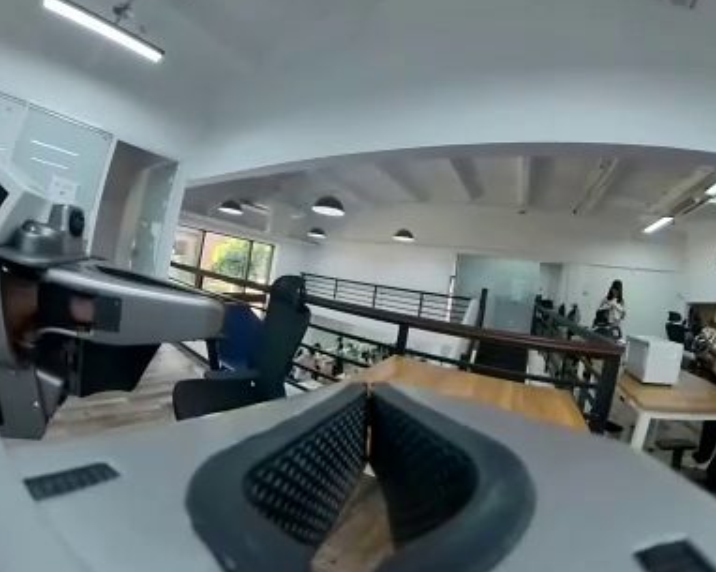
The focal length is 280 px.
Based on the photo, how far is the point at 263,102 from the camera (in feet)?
8.488

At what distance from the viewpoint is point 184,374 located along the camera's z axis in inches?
110.11

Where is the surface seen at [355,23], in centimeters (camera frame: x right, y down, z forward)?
(-6.6, -248.3, 199.8)

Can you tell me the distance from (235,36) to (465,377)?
146.15 inches

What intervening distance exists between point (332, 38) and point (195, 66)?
5.952 ft

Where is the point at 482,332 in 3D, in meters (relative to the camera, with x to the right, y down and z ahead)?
(0.712, 0.286, 1.552)

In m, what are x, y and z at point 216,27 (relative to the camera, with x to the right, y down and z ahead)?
(-1.546, -2.601, 2.030)

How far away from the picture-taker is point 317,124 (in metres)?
2.152

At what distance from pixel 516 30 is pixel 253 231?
5.894 meters

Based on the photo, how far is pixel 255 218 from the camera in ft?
19.607

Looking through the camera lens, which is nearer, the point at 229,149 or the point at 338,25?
the point at 338,25

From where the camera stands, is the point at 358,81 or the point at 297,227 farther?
the point at 297,227

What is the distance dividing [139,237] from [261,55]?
2971 mm

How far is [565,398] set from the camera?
3.652ft

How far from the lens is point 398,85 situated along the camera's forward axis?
5.886 ft

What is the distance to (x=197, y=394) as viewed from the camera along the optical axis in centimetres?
130.2

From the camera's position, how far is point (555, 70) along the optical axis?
1220 millimetres

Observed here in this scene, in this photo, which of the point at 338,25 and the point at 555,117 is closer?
the point at 555,117

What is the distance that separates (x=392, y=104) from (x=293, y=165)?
3.459 feet

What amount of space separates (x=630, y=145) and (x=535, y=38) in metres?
1.010

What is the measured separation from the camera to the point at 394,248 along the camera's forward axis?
6.622 meters

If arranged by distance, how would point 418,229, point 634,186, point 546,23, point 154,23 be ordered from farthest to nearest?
point 418,229, point 634,186, point 154,23, point 546,23

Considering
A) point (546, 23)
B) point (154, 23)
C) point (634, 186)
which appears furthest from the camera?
point (634, 186)
